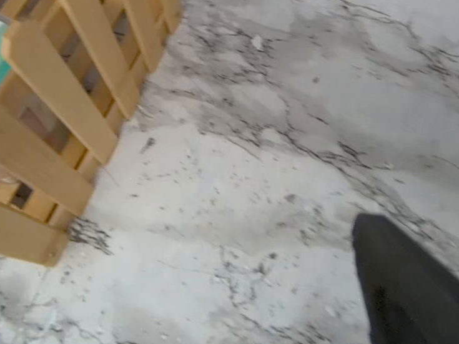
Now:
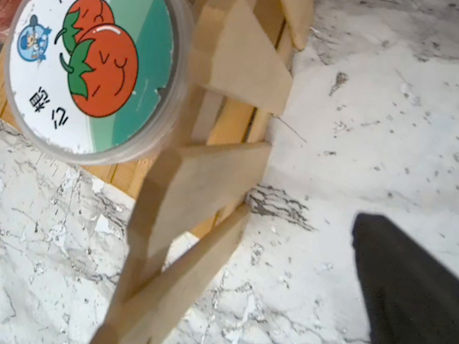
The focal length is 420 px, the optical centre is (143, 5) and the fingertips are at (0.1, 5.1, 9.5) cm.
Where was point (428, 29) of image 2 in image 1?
[209, 113]
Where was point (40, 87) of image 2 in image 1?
out of view
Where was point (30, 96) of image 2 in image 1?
out of view
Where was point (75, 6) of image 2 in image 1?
out of view
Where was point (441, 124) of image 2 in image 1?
[207, 178]
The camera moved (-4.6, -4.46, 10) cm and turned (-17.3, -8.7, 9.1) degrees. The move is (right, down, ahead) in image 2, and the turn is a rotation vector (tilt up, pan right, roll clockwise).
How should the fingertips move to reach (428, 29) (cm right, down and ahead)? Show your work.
Match in image 1: (209, 113)
Lens distortion: small
With the camera's turn undone = (209, 113) rotated by (17.3, 8.7, -9.1) degrees = (280, -31)
Shift in x = 280 - 428 = -148 px
Pixels from centre = 280 - 143 = 137 px
Depth = (focal length * move right - pixels from centre * move ahead) / shift = (420 * (-4.6) - 137 * 10) / (-148) = (-1932 - 1370) / (-148) = -3302 / (-148) = 22.3 cm
Right of the camera = (x - centre x) * depth / focal length = (428 - 143) * 22.3 / 420 = 15.1 cm
Down from the camera = (y - centre y) * depth / focal length = (29 - 5) * 22.3 / 420 = 1.3 cm
Offset = (right, down, depth) - fingertips = (15.1, 1.3, 22.3) - (0.1, 5.1, 9.5) = (15.0, -3.8, 12.8) cm
Would closing now pinch that exact spot? no
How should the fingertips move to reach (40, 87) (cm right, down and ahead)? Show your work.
Match in image 1: out of view, so can't triangulate
Estimated depth: about 16.1 cm
Right of the camera: about -3.9 cm
Down from the camera: about 2.9 cm
Offset = (right, down, depth) - fingertips = (-3.9, 2.9, 16.1) - (0.1, 5.1, 9.5) = (-4.0, -2.2, 6.6) cm
Would closing now pinch that exact spot? no
